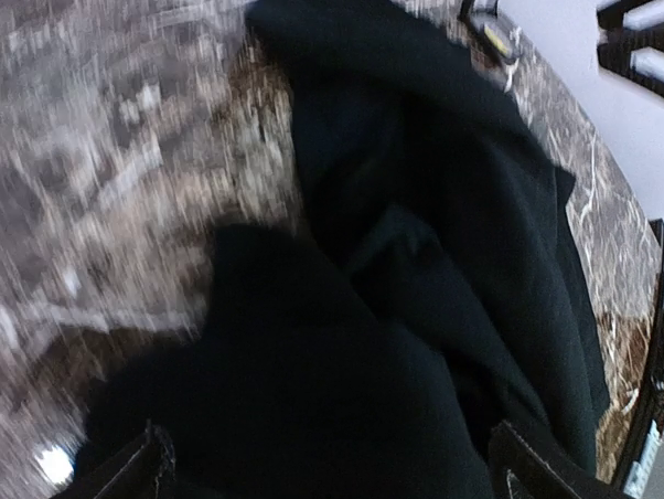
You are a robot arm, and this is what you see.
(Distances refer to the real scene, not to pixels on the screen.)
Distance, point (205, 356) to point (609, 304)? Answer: 400 mm.
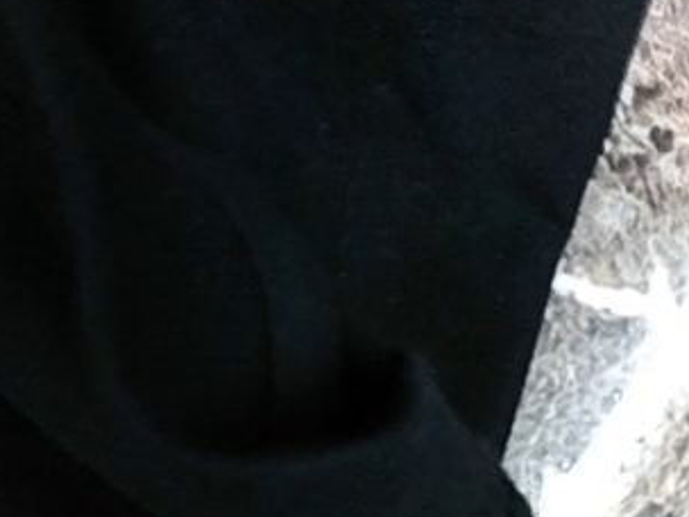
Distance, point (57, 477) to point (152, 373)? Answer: 28 mm.
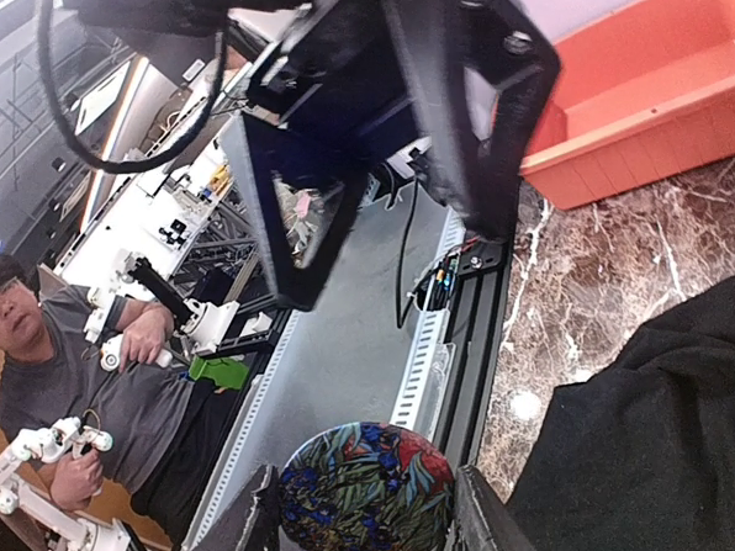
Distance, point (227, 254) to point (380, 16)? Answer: 3600 mm.
